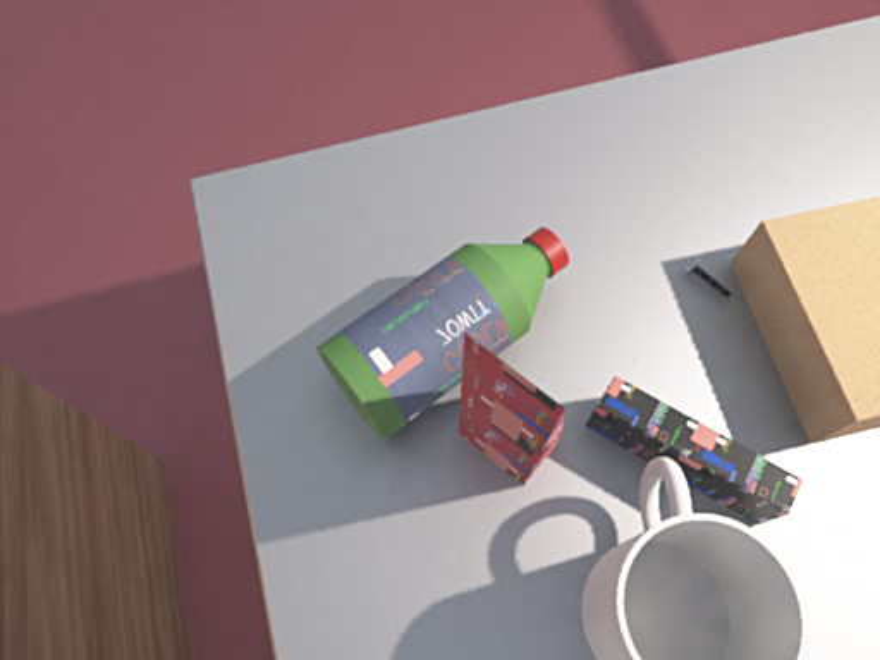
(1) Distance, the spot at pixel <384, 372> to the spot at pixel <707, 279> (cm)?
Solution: 23.1
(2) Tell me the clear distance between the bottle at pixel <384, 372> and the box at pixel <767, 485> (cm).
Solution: 5.7
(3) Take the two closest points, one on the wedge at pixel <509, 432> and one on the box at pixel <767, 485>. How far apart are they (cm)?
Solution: 1.8
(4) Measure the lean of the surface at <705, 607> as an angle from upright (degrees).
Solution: 90
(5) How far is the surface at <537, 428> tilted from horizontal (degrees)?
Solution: 90
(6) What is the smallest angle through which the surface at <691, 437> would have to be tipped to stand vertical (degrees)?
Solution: 90
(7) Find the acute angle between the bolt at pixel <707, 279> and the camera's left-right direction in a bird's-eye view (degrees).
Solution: 46
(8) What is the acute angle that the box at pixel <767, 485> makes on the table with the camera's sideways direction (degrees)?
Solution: 32
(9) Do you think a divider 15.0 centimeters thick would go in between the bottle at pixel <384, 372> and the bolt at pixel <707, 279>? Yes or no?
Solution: No.
